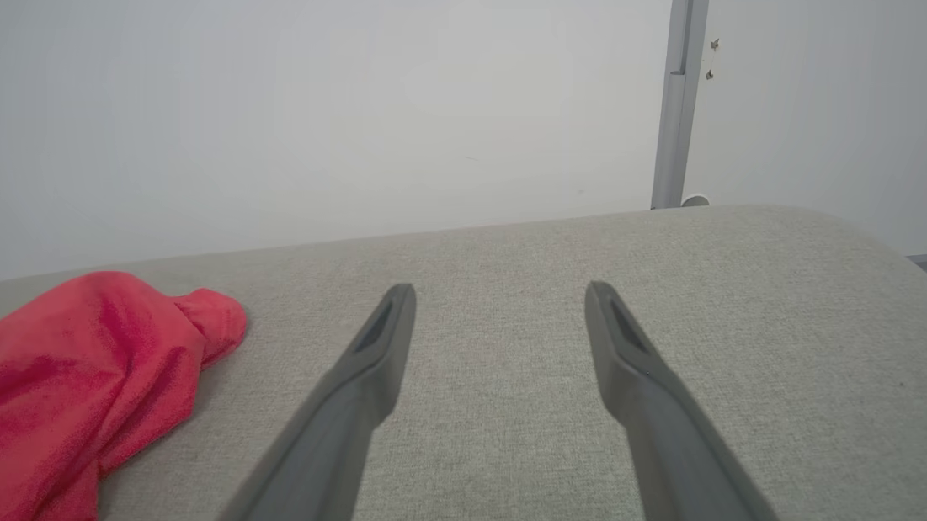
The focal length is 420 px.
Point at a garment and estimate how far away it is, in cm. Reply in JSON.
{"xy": [80, 368], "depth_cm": 21.0}
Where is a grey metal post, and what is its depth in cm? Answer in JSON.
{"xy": [682, 65], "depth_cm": 56.5}
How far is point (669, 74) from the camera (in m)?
0.556
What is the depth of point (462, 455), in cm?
21.1
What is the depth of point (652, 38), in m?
0.521
